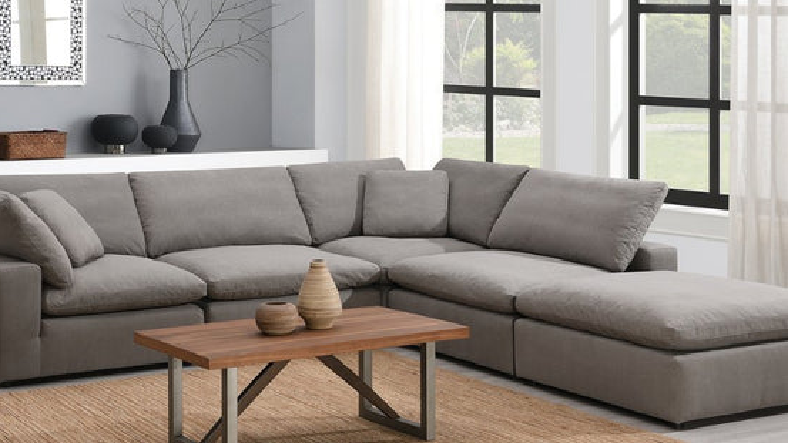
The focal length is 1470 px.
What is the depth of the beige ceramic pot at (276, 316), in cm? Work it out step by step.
Edge pixels: (254, 320), (302, 320)
True size ≈ 15.9 cm
Size in pixels = 302 − 254 = 48 px
Distance = focal length × true size / size in pixels = 1470 × 15.9 / 48 = 486.9 cm
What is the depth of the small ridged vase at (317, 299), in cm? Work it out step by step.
Edge pixels: (310, 262), (330, 328)
True size ≈ 23.5 cm
Size in pixels = √((330 − 310)² + (328 − 262)²) = 69 px
Distance = focal length × true size / size in pixels = 1470 × 23.5 / 69 = 500.7 cm
